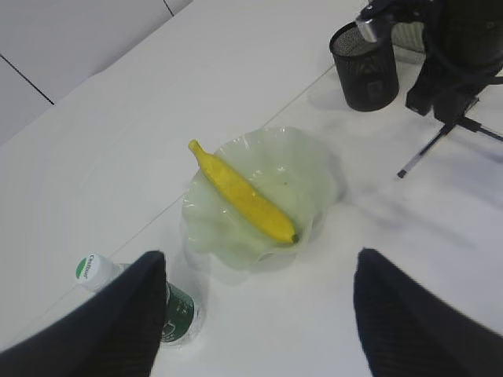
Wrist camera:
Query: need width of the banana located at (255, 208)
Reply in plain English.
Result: A gripper closing on the banana located at (255, 208) needs an opening of about 3.9 cm.
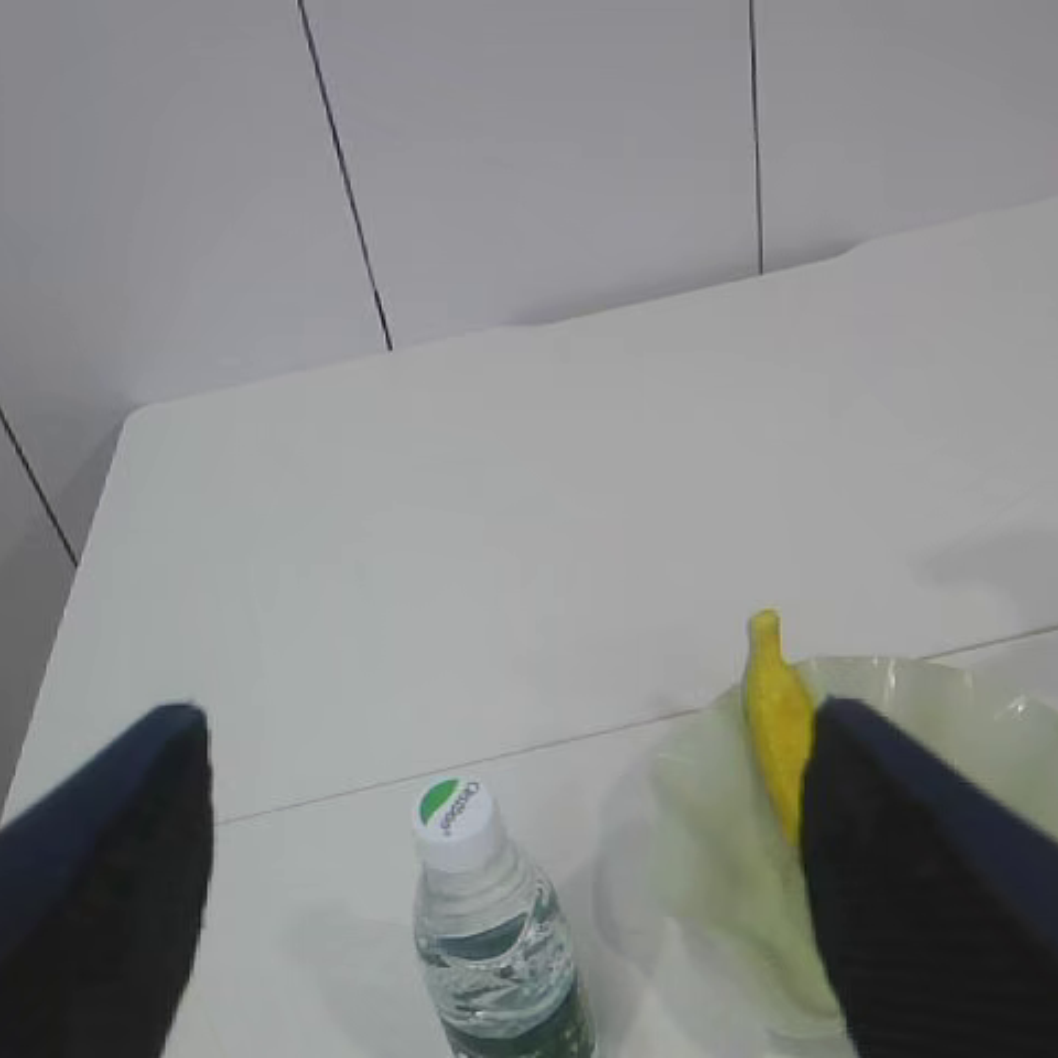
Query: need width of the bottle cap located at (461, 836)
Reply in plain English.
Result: A gripper closing on the bottle cap located at (461, 836) needs an opening of about 3.0 cm.
